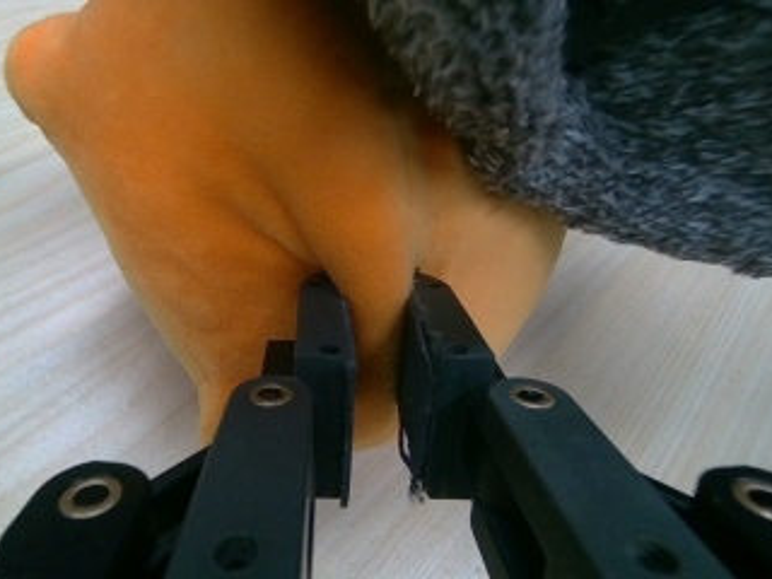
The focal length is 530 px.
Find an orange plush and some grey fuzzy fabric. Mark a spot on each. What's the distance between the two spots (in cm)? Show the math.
Orange plush: at (266, 174), depth ~ 10.5 cm
Grey fuzzy fabric: at (669, 145), depth ~ 9.8 cm
Offset across the image ~ 7.7 cm
Depth offset = 10.5 - 9.8 = 0.7 cm
Total distance = sqrt(offset across the image**2 + depth offset**2) = sqrt(7.7**2 + 0.7**2) = 7.7 cm
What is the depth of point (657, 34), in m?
0.087
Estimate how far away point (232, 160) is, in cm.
10.6
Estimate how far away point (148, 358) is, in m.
0.157
